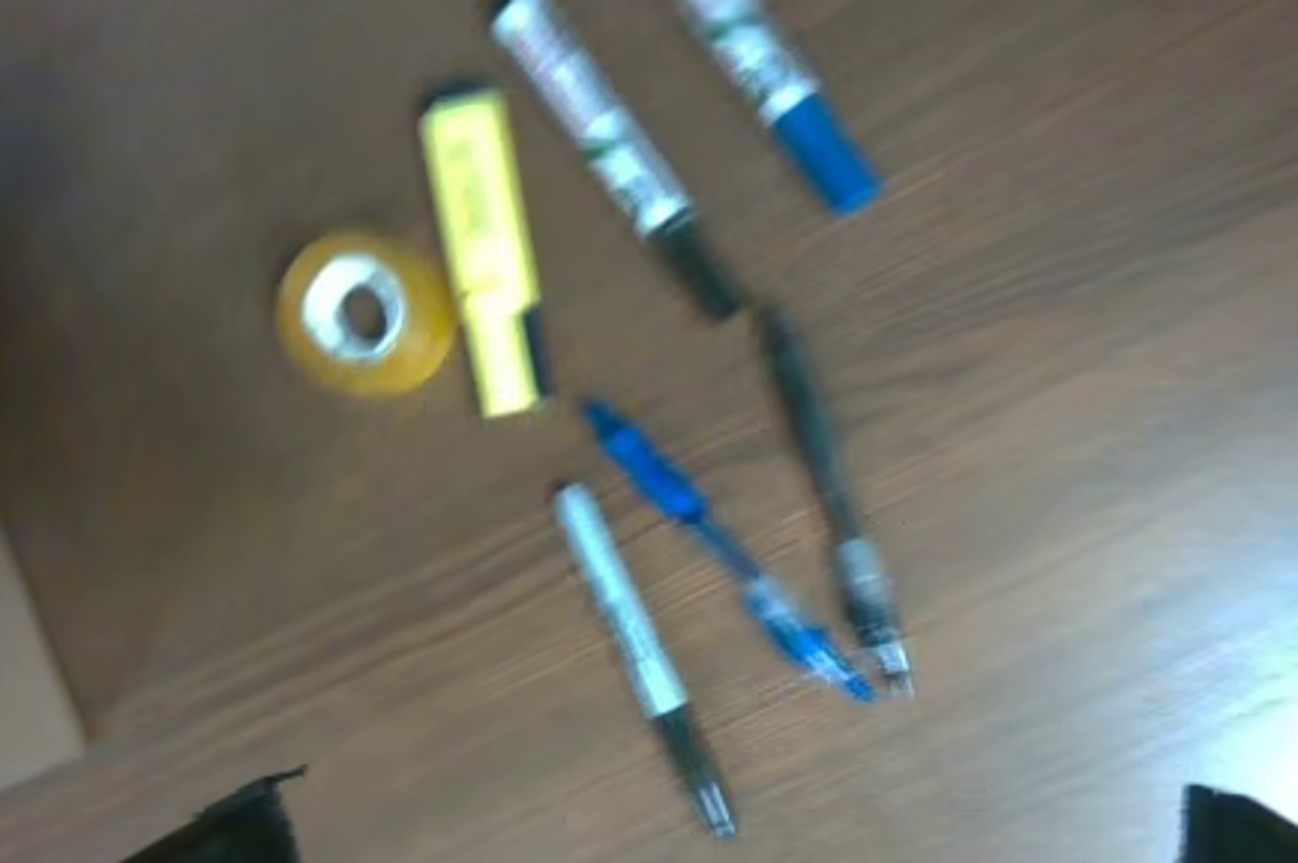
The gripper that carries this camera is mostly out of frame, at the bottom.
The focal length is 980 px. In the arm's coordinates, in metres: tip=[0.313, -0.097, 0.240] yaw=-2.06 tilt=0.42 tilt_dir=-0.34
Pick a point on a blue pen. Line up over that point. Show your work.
Blue pen: pixel (801, 639)
Spot straight below the gripper: (803, 577)
Gap right in the image ≈ 0.000 m
Gap up in the image ≈ -0.021 m
Image right, in the arm's axes = (cos(yaw), sin(yaw)) = (cos(-2.06), sin(-2.06)) = (-0.470, -0.883)
Image up, in the arm's axes = (-sin(yaw), cos(yaw)) = (0.883, -0.470)
Move = gap right × image right + gap up × image up = 0.000 × (-0.470, -0.883) + (-0.021) × (0.883, -0.470) = (-0.019, 0.010) m
Goal = tip + move = (0.313, -0.097) + (-0.019, 0.010) = (0.294, -0.087) m
Distance to move = √((-0.019)² + 0.010²) = 0.021 m
Lined up before the move (within 0.02 m)? 0.021 ≥ 0.02, so no
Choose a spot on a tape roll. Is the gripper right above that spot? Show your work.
Tape roll: pixel (370, 328)
Spot straight below the gripper: (803, 577)
Gap right in the image ≈ -0.159 m
Gap up in the image ≈ 0.090 m
Image right, in the arm's axes = (cos(yaw), sin(yaw)) = (cos(-2.06), sin(-2.06)) = (-0.470, -0.883)
Image up, in the arm's axes = (-sin(yaw), cos(yaw)) = (0.883, -0.470)
Move = gap right × image right + gap up × image up = -0.159 × (-0.470, -0.883) + 0.090 × (0.883, -0.470) = (0.154, 0.098) m
Goal = tip + move = (0.313, -0.097) + (0.154, 0.098) = (0.467, 0.001) m
Distance to move = √(0.154² + 0.098²) = 0.183 m
Lined up (within 0.02 m)? 0.183 ≥ 0.02, so no
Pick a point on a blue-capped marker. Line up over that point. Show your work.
Blue-capped marker: pixel (753, 55)
Spot straight below the gripper: (803, 577)
Gap right in the image ≈ -0.017 m
Gap up in the image ≈ 0.180 m
Image right, in the arm's axes = (cos(yaw), sin(yaw)) = (cos(-2.06), sin(-2.06)) = (-0.470, -0.883)
Image up, in the arm's axes = (-sin(yaw), cos(yaw)) = (0.883, -0.470)
Move = gap right × image right + gap up × image up = -0.017 × (-0.470, -0.883) + 0.180 × (0.883, -0.470) = (0.167, -0.070) m
Goal = tip + move = (0.313, -0.097) + (0.167, -0.070) = (0.480, -0.167) m
Distance to move = √(0.167² + (-0.070)²) = 0.181 m
Lined up before the move (within 0.02 m)? 0.181 ≥ 0.02, so no
